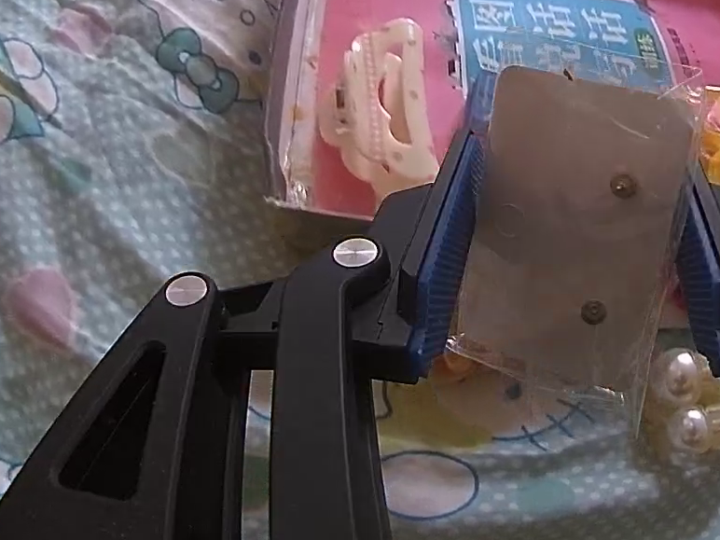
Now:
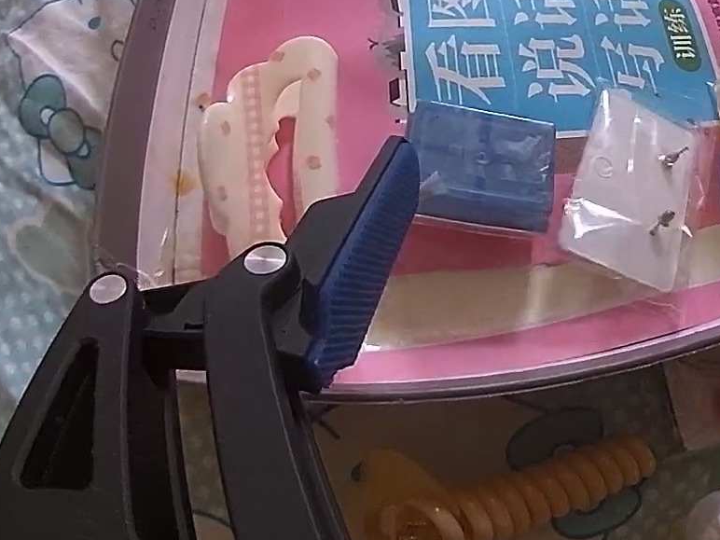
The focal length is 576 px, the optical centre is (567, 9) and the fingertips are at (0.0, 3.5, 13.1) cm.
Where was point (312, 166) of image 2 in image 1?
[413, 96]
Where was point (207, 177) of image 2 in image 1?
[318, 111]
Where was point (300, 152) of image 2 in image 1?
[403, 89]
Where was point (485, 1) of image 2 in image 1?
[512, 16]
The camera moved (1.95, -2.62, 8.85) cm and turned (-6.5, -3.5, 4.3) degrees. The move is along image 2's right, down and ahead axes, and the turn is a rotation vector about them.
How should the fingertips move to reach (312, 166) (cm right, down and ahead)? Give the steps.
Match in image 1: (413, 96)
Lens distortion: too large to triangulate
Depth: about 13.0 cm
Right of the camera: about -6.3 cm
Down from the camera: about 3.9 cm
Offset = (right, down, depth) - fingertips = (-6.3, 3.9, 13.0) - (0.0, 3.5, 13.1) = (-6.3, 0.4, -0.1) cm
Between the fingers? no
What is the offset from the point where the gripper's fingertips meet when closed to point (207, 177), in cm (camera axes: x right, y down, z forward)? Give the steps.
Match in image 1: (318, 111)
Lens distortion: too large to triangulate
Depth: about 11.4 cm
Right of the camera: about -8.6 cm
Down from the camera: about 4.0 cm
Offset = (right, down, depth) - fingertips = (-8.6, 4.0, 11.4) - (0.0, 3.5, 13.1) = (-8.6, 0.5, -1.7) cm
Between the fingers? no
